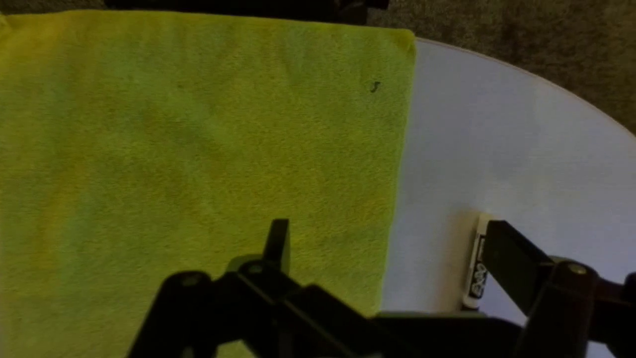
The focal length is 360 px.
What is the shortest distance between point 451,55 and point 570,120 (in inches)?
5.41

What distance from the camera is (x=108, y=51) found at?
0.26 m

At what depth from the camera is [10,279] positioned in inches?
11.19

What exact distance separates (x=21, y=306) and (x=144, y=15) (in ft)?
0.81

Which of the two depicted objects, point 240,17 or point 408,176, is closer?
point 240,17

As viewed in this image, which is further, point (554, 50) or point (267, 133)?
point (554, 50)

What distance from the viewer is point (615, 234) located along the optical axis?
381 millimetres

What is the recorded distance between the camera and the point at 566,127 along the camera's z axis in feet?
1.12

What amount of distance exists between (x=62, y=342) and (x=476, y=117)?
0.40 metres

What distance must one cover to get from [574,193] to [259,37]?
0.33m

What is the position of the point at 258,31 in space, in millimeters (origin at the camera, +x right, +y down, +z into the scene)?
(-46, -112, 274)

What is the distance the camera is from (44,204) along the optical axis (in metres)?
0.28

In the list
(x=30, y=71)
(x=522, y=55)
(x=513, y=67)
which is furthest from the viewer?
(x=522, y=55)

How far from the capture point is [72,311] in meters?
0.30

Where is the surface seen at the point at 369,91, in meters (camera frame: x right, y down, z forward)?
(0.041, -0.073, 0.299)

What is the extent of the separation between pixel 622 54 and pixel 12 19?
1.72 meters

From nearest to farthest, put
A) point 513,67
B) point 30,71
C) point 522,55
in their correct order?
point 30,71, point 513,67, point 522,55

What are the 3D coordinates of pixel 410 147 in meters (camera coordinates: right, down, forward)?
(0.079, -0.029, 0.318)

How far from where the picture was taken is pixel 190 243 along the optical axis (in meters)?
0.30

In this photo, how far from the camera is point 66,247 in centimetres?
28.5

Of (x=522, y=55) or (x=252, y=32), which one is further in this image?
(x=522, y=55)

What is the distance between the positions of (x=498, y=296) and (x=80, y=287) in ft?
1.26

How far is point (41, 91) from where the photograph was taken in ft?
0.85
